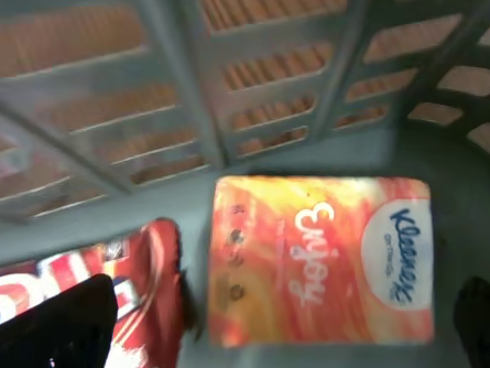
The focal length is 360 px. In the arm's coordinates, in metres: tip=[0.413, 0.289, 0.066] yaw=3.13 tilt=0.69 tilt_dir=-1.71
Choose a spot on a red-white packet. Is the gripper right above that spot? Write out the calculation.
Red-white packet: at (154, 288)
Where the gripper would land: (272, 287)
Error right in the image ~ -0.041 m
Error up in the image ~ -0.001 m
Image right, in the arm's axes = (cos(yaw), sin(yaw)) = (cos(3.13), sin(3.13)) = (-1.000, 0.012)
Image up, in the arm's axes = (-sin(yaw), cos(yaw)) = (-0.012, -1.000)
Move = error right * image right + error up * image up = -0.041 * (-1.000, 0.012) + (-0.001) * (-0.012, -1.000) = (0.041, 0.001) m
New position = tip + move = (0.413, 0.289) + (0.041, 0.001) = (0.454, 0.290) m
Length of the move = sqrt(0.041**2 + 0.001**2) = 0.041 m
Lined up (within 0.02 m)? 0.041 >= 0.02, so no
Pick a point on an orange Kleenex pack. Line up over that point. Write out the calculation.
Orange Kleenex pack: at (319, 260)
Where the gripper would land: (272, 287)
Error right in the image ~ 0.016 m
Error up in the image ~ 0.009 m
Image right, in the arm's axes = (cos(yaw), sin(yaw)) = (cos(3.13), sin(3.13)) = (-1.000, 0.012)
Image up, in the arm's axes = (-sin(yaw), cos(yaw)) = (-0.012, -1.000)
Move = error right * image right + error up * image up = 0.016 * (-1.000, 0.012) + 0.009 * (-0.012, -1.000) = (-0.016, -0.009) m
New position = tip + move = (0.413, 0.289) + (-0.016, -0.009) = (0.397, 0.280) m
Length of the move = sqrt((-0.016)**2 + (-0.009)**2) = 0.018 m
Lined up before the move (within 0.02 m)? 0.018 < 0.02, so yes
